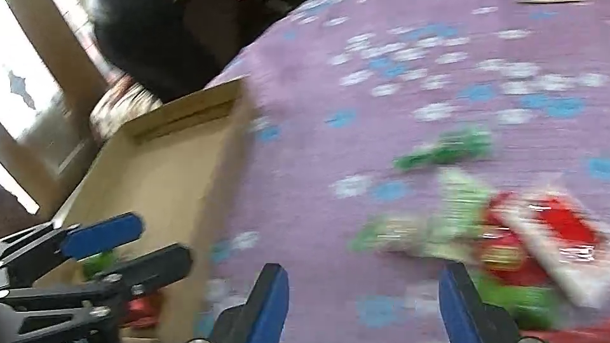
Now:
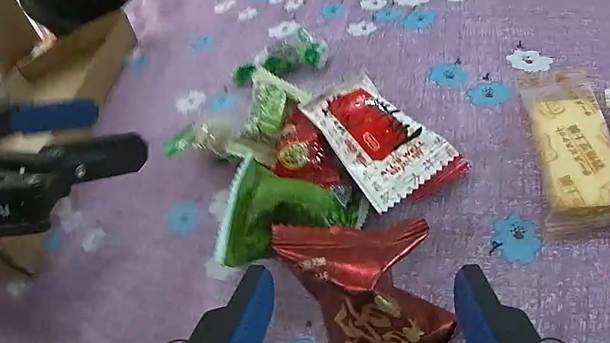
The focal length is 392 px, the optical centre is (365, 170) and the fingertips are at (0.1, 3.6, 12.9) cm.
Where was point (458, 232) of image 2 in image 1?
out of view
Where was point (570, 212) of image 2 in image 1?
out of view
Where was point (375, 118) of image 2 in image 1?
[571, 223]
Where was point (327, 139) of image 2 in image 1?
[529, 242]
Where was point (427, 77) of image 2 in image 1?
[589, 171]
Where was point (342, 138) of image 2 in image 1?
[550, 243]
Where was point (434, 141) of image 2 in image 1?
out of view
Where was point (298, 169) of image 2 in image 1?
[512, 273]
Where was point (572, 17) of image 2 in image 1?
out of view
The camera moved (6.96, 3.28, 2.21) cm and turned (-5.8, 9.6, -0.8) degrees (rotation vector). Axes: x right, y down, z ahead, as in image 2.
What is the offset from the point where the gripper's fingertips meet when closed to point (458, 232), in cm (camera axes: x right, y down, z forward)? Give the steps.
In image 1: out of view, so can't triangulate
Depth: about 15.8 cm
Right of the camera: about 3.9 cm
Down from the camera: about 2.6 cm
From the fingertips = (right, down, depth) - fingertips = (3.9, 2.6, 15.8) - (0.1, 3.6, 12.9) = (3.8, -1.0, 2.9) cm
If I closed now, would that point be between the fingertips? no
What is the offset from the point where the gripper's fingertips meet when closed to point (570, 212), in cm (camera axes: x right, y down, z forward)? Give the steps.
In image 1: out of view, so can't triangulate
Depth: about 14.4 cm
Right of the camera: about 8.4 cm
Down from the camera: about 1.7 cm
From the fingertips = (right, down, depth) - fingertips = (8.4, 1.7, 14.4) - (0.1, 3.6, 12.9) = (8.3, -1.9, 1.5) cm
If I closed now, would that point be between the fingertips? no
